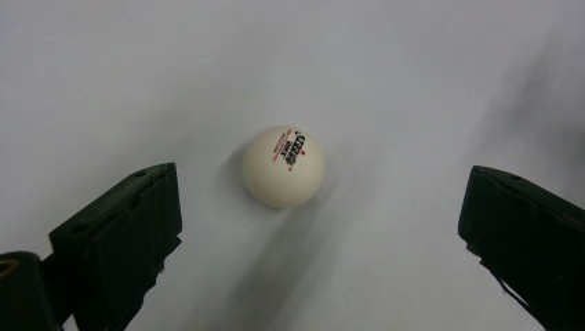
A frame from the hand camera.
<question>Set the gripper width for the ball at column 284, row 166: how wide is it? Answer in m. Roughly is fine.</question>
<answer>That'd be about 0.04m.</answer>
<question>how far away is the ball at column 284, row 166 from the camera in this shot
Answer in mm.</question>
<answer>Maybe 128mm.</answer>
